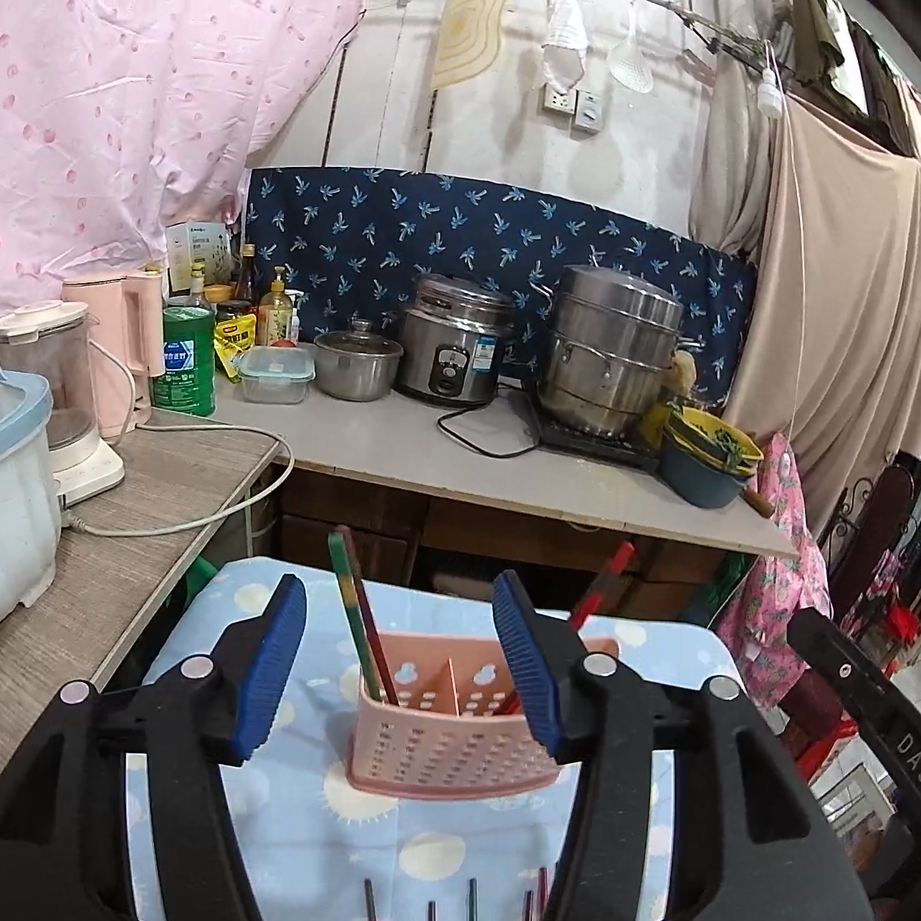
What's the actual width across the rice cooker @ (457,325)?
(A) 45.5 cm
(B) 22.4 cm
(B) 22.4 cm
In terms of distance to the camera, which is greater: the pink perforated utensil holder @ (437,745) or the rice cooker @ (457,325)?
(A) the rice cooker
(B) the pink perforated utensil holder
(A) the rice cooker
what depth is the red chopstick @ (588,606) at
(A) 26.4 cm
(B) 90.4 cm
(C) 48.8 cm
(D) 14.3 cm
(A) 26.4 cm
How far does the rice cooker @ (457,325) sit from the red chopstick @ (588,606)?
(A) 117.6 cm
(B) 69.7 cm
(B) 69.7 cm
